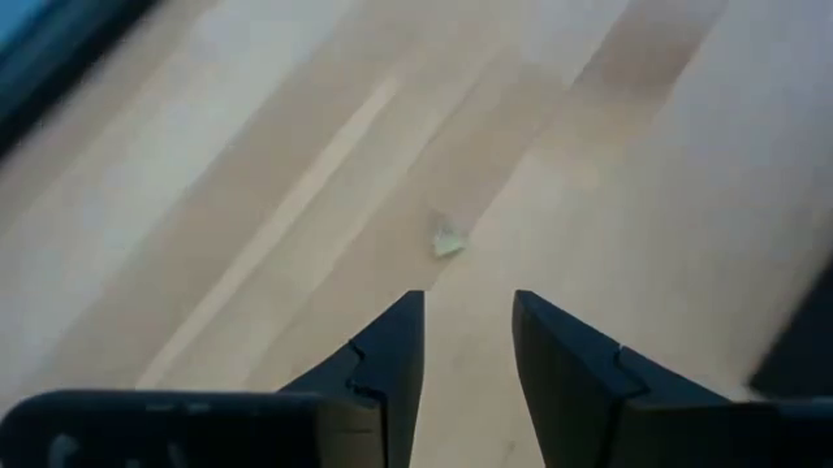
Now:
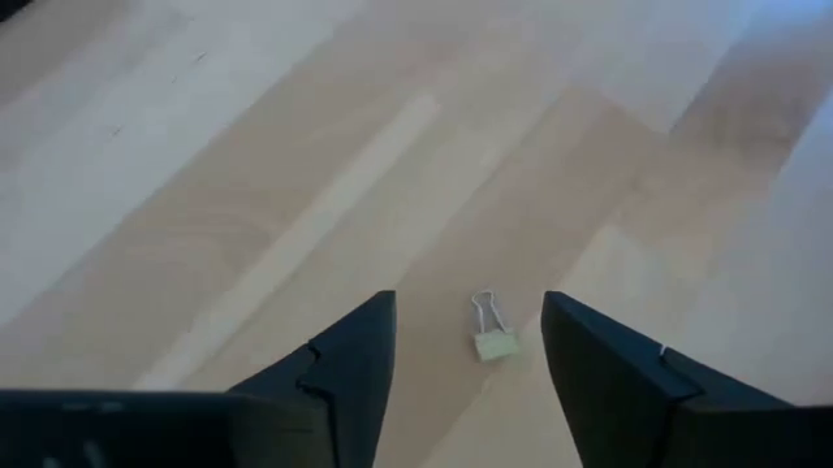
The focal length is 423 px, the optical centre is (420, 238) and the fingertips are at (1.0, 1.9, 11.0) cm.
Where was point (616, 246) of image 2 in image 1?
[531, 172]
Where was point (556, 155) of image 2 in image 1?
[484, 111]
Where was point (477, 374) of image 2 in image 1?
[433, 270]
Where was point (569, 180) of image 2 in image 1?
[494, 128]
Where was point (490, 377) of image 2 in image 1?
[443, 272]
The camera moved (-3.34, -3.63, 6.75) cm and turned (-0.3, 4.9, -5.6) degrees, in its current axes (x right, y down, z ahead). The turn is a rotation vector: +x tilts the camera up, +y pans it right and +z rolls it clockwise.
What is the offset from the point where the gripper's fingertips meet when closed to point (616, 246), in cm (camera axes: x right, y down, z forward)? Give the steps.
In image 1: (531, 172)
Lens distortion: small
Corrected for the turn = (531, 172) rotated by (0.3, -4.9, 5.6) degrees = (499, 180)
Shift in x = 499 - 616 = -117 px
Pixels from centre = 499 - 420 = 79 px
Depth = (focal length * move right - pixels from centre * move ahead) / shift = (423 * (-3.34) - 79 * 6.75) / (-117) = (-1412.82 - 533.25) / (-117) = -1946.07 / (-117) = 16.6 cm
Right of the camera = (x - centre x) * depth / focal length = (616 - 420) * 16.6 / 423 = 7.7 cm
Down from the camera = (y - centre y) * depth / focal length = (246 - 238) * 16.6 / 423 = 0.3 cm
Offset = (right, down, depth) - fingertips = (7.7, 0.3, 16.6) - (1.0, 1.9, 11.0) = (6.7, -1.6, 5.6) cm
If I closed now, would that point be between the fingertips? no
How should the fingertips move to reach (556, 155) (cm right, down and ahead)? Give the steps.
In image 1: (484, 111)
Lens distortion: small
Corrected for the turn = (484, 111) rotated by (0.3, -4.9, 5.6) degrees = (460, 115)
Shift in x = 460 - 556 = -96 px
Pixels from centre = 460 - 420 = 40 px
Depth = (focal length * move right - pixels from centre * move ahead) / shift = (423 * (-3.34) - 40 * 6.75) / (-96) = (-1412.82 - 270) / (-96) = -1682.82 / (-96) = 17.5 cm
Right of the camera = (x - centre x) * depth / focal length = (556 - 420) * 17.5 / 423 = 5.6 cm
Down from the camera = (y - centre y) * depth / focal length = (155 - 238) * 17.5 / 423 = -3.4 cm
Offset = (right, down, depth) - fingertips = (5.6, -3.4, 17.5) - (1.0, 1.9, 11.0) = (4.6, -5.3, 6.5) cm
If I closed now, would that point be between the fingertips? no
